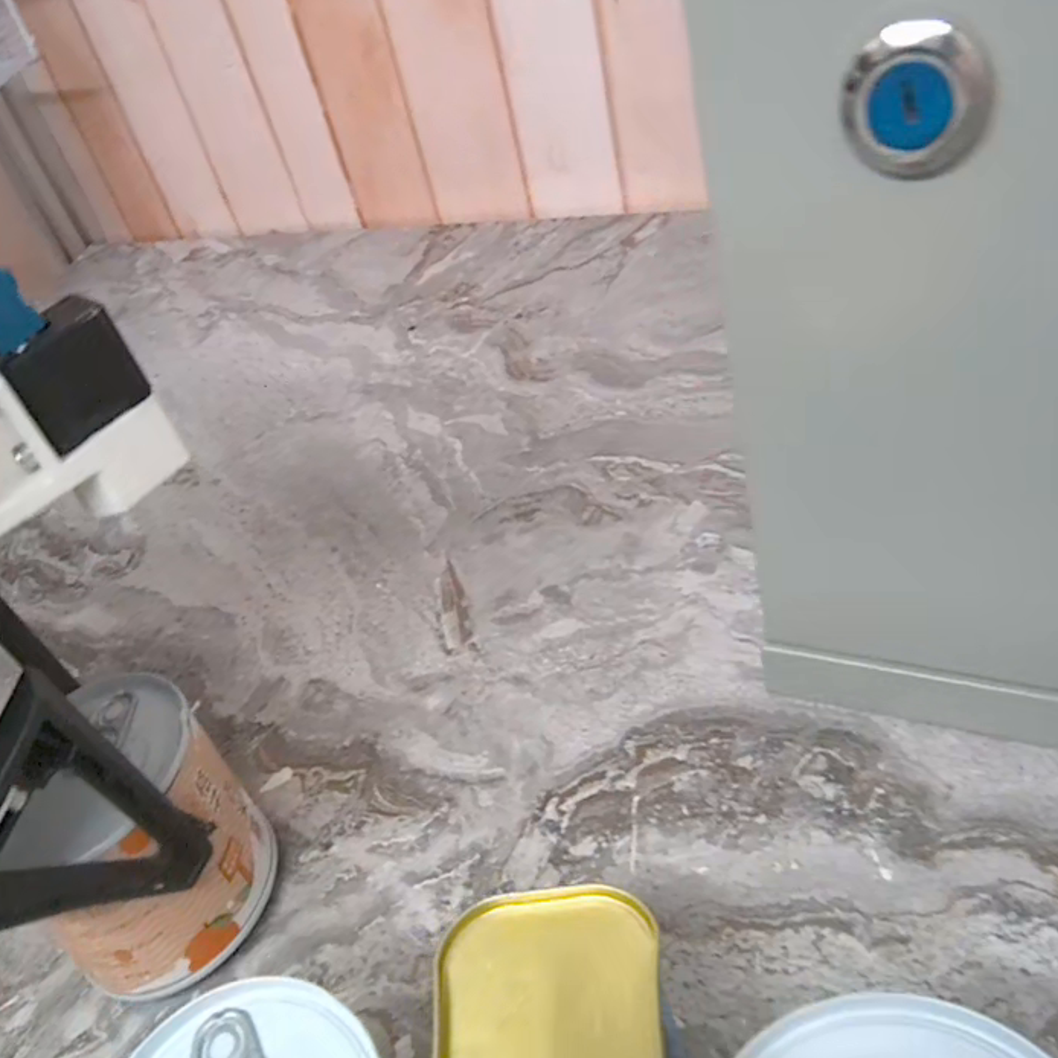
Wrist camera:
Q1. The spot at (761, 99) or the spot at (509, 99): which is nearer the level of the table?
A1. The spot at (509, 99).

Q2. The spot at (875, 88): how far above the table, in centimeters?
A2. 17.8 cm.

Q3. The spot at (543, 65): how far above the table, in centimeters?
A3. 6.2 cm.

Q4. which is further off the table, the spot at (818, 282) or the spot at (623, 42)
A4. The spot at (818, 282).

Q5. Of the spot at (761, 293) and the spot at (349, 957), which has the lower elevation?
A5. The spot at (349, 957).

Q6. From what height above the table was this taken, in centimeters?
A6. 26.5 cm.

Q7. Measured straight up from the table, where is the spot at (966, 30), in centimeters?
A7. 18.4 cm.

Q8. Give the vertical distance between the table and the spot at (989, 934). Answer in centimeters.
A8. 0.0 cm.

